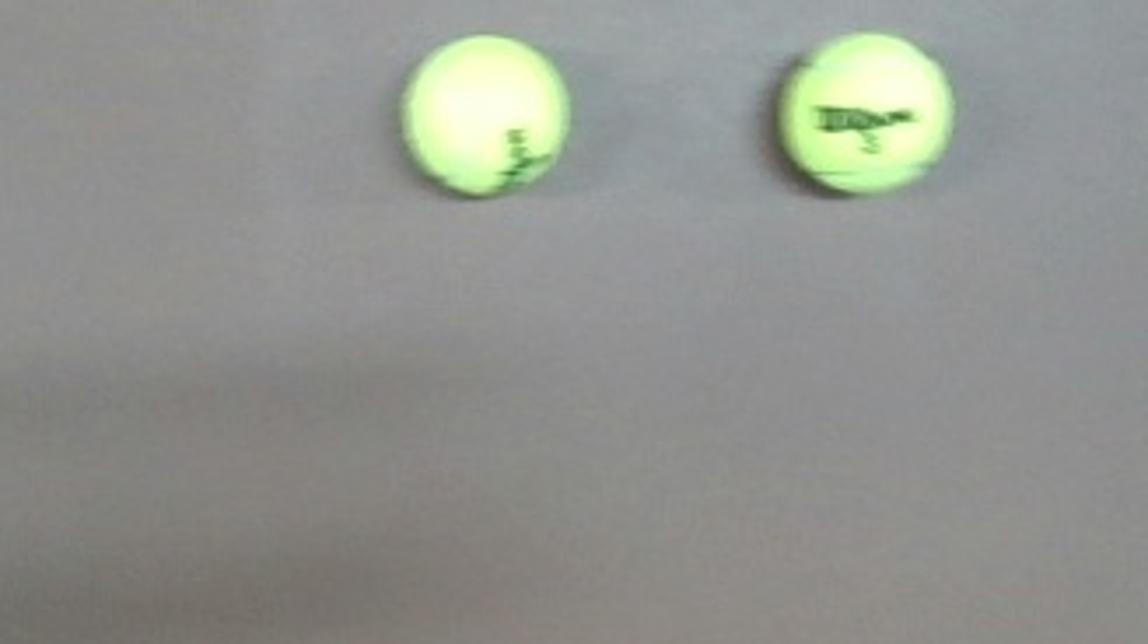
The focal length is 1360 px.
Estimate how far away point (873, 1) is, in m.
0.620
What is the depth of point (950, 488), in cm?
65.8
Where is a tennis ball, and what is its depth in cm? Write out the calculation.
Position in the image: (488, 106)
Edge pixels: (404, 115), (568, 115)
Size in pixels = 568 - 404 = 164 px
Physical size ≈ 7.1 cm
Depth = focal length · physical size / size in pixels = 1360 · 7.1 / 164 = 58.9 cm
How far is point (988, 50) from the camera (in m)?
0.624
